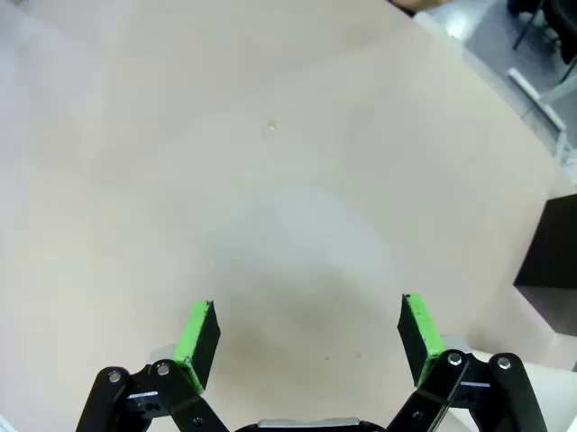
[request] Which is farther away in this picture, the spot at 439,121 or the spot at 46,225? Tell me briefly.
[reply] That would be the spot at 439,121.
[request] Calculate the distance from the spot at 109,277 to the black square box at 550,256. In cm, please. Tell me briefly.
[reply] Roughly 39.3 cm.
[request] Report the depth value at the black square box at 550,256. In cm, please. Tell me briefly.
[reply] Roughly 24.2 cm.
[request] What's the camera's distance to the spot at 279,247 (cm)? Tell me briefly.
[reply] 24.8 cm.
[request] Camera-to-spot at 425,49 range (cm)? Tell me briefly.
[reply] 28.3 cm or so.
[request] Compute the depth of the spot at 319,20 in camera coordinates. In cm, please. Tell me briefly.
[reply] 27.2 cm, roughly.
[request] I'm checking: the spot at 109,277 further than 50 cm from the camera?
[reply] no
